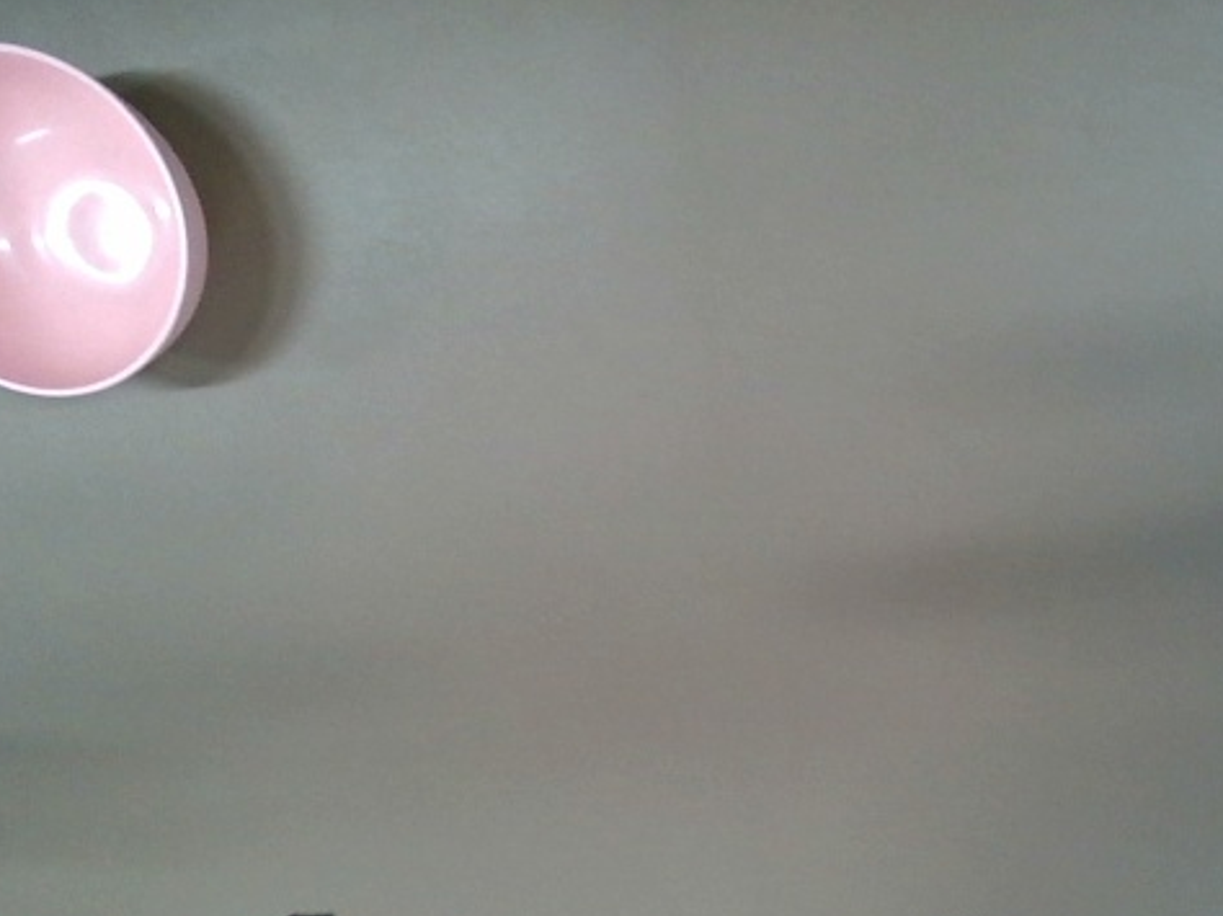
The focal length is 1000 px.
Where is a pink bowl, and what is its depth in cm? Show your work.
Pixel: (39, 218)
Edge pixels: (41, 55), (41, 393)
Size in pixels = 393 - 55 = 338 px
Actual size ~ 13.5 cm
Depth = focal length * actual size / size in pixels = 1000 * 13.5 / 338 = 39.9 cm
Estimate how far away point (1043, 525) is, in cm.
47.9
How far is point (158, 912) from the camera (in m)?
0.577
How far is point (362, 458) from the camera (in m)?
0.483
